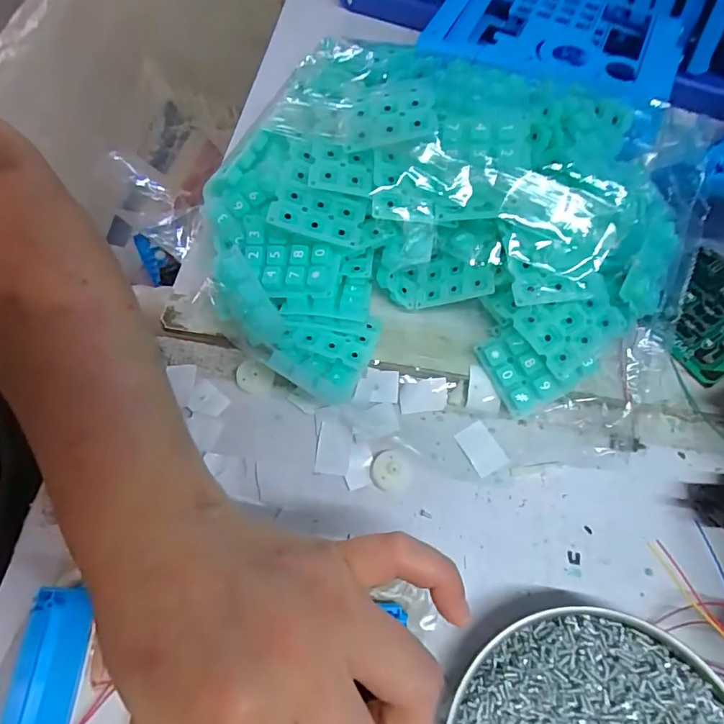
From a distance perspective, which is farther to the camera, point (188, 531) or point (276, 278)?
point (276, 278)

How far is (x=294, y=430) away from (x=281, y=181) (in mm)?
145

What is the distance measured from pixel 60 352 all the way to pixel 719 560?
1.149 ft

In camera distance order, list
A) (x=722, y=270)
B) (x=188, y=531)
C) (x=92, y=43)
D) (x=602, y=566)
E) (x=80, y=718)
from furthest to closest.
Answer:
(x=92, y=43), (x=722, y=270), (x=602, y=566), (x=80, y=718), (x=188, y=531)

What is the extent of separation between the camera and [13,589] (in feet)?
0.867

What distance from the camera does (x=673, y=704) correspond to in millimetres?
211

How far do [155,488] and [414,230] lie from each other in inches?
7.38

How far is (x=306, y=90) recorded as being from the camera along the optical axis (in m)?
0.287

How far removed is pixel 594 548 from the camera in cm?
26.7

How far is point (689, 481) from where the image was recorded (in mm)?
280

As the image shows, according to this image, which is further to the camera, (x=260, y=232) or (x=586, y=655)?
(x=260, y=232)

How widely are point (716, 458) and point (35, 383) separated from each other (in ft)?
1.191

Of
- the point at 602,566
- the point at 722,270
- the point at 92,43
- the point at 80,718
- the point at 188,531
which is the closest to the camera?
the point at 188,531

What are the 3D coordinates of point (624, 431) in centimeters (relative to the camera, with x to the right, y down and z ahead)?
(15.6, 4.1, 28.8)

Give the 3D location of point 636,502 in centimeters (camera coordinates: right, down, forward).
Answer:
(15.7, 8.0, 27.6)

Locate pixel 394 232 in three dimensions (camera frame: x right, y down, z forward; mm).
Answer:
(19, -74, 277)

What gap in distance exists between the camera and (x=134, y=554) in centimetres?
17.1

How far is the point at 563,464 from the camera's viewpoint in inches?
11.25

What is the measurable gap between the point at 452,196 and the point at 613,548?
8.34 inches

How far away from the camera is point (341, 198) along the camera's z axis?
271 millimetres

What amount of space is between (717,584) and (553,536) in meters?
0.088

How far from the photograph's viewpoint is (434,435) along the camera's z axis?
0.294 metres
